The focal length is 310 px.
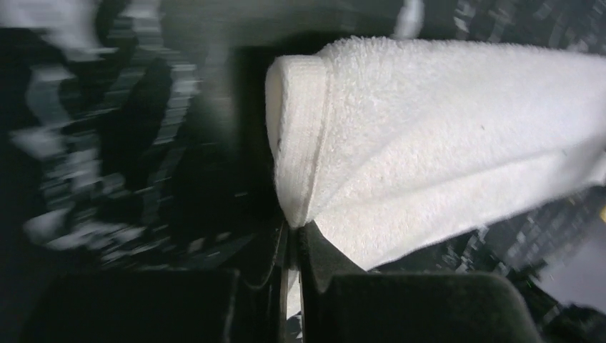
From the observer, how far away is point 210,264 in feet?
0.470

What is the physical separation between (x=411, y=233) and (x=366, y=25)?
5.78 inches

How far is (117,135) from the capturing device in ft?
0.311

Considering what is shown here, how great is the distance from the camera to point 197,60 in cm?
9.6

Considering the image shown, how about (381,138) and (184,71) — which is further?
(381,138)

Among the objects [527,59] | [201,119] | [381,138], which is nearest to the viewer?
[201,119]

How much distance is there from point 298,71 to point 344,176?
53 mm

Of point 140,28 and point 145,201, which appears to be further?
point 145,201

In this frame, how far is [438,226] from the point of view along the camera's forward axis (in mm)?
234

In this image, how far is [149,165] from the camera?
0.105m

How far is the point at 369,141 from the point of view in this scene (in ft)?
0.431

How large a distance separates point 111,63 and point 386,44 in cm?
9.3

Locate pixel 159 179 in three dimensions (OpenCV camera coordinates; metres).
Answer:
(-0.049, 0.002, 0.109)

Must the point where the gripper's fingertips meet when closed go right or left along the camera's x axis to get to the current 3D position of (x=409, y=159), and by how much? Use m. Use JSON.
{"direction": "right", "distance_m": 0.061}

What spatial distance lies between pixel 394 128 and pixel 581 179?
0.396 m

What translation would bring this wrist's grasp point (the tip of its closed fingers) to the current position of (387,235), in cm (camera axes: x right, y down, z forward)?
(6.0, 2.1, 5.1)

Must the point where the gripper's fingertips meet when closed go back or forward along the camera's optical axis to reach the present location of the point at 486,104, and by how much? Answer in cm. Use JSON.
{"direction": "forward", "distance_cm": 2.7}

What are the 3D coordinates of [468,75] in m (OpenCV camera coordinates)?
(0.084, -0.049, 0.151)

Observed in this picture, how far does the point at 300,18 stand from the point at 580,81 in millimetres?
247

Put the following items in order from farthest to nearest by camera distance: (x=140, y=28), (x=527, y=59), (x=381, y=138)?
(x=527, y=59), (x=381, y=138), (x=140, y=28)

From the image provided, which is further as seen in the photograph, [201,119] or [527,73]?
[527,73]

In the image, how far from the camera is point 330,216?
0.157 meters

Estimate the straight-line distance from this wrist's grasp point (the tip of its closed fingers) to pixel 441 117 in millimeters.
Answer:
90

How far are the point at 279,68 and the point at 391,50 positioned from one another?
47 mm

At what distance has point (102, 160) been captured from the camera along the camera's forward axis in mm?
96

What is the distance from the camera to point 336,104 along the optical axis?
109 mm

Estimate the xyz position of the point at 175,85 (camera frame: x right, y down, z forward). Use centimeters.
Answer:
(-3.8, -2.8, 9.6)
